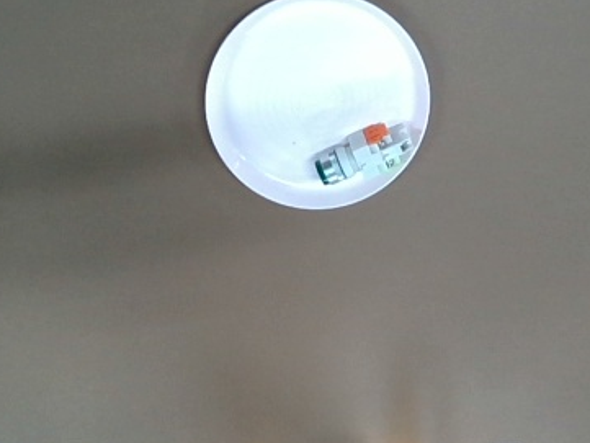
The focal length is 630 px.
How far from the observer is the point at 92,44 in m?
0.51

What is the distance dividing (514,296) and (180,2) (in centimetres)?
42.5

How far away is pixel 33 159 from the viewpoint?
0.55 metres

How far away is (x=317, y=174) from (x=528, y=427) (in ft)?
1.38

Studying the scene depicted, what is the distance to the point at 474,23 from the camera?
50.9 centimetres

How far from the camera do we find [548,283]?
63.3cm

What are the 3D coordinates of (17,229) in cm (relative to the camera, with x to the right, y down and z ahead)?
(-24.6, 0.7, 58.3)

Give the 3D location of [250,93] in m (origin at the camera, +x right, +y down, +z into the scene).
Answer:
(-0.035, -0.105, 0.527)

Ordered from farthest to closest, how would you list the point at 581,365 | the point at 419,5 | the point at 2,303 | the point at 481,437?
the point at 481,437
the point at 581,365
the point at 2,303
the point at 419,5

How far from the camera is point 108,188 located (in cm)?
56.8

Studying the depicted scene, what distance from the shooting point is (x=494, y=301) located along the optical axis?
0.64 meters

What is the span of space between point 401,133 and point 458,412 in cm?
35.8

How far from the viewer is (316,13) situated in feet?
1.63

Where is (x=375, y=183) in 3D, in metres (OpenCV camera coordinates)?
(0.071, -0.033, 0.553)

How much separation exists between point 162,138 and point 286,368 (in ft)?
0.91

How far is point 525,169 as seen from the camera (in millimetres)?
571

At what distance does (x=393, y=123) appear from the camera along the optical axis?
1.779 feet

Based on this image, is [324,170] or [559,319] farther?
[559,319]

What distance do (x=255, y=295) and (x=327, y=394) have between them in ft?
0.50

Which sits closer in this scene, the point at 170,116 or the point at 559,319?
the point at 170,116

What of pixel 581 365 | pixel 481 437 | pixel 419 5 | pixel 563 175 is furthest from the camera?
pixel 481 437

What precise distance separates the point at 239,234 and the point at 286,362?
0.524ft

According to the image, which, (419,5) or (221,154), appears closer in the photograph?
(419,5)
